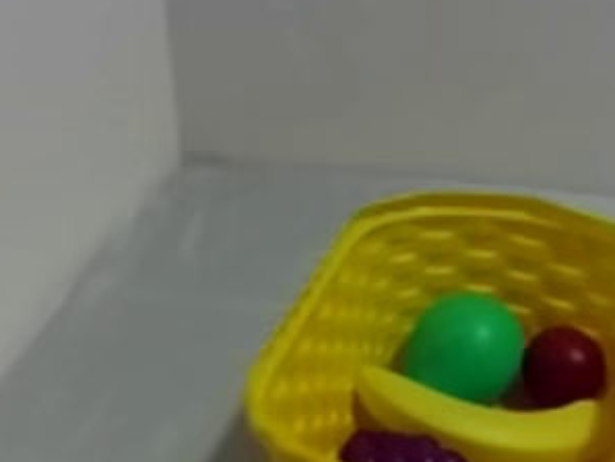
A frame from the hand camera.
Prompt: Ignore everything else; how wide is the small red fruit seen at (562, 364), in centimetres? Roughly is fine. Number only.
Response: 5

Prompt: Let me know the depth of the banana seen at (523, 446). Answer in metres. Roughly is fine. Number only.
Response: 0.41

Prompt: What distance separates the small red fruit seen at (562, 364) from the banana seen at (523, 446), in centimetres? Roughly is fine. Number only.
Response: 6

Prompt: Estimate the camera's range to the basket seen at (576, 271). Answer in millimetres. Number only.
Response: 466

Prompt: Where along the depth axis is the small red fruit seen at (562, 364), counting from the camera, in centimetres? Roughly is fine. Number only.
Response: 45

